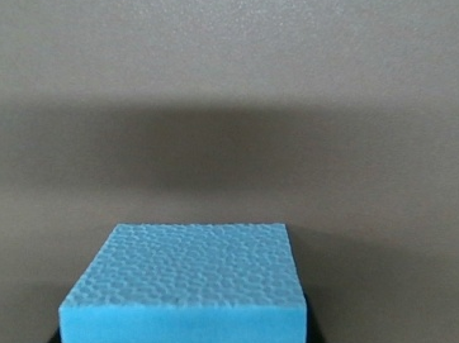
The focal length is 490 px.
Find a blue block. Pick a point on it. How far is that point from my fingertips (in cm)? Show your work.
Where the fingertips would meet: pixel (195, 316), depth ≈ 16.4 cm
Blue block: pixel (184, 318), depth ≈ 11.7 cm
Ahead = object depth - fingertip depth = 11.7 - 16.4 = -4.7 cm
Right of the fingertips ≈ 0.0 cm
Down from the fingertips ≈ -1.7 cm
Total distance = sqrt(ahead^2 + right^2 + down^2) = sqrt((-4.7)^2 + 0.0^2 + (-1.7)^2) = 5.0 cm
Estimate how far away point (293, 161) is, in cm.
16.0
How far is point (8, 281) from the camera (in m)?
0.168
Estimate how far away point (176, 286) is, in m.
0.126
